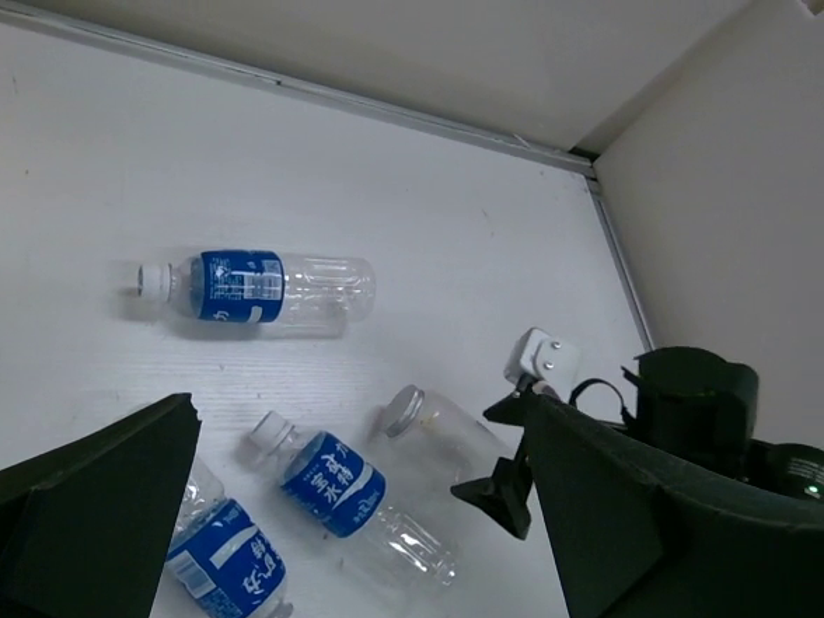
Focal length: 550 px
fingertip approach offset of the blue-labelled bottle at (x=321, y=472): 4.4 inches.
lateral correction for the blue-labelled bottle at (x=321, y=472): Left.
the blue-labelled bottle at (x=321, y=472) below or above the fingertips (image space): Below.
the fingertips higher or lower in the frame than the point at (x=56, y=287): Lower.
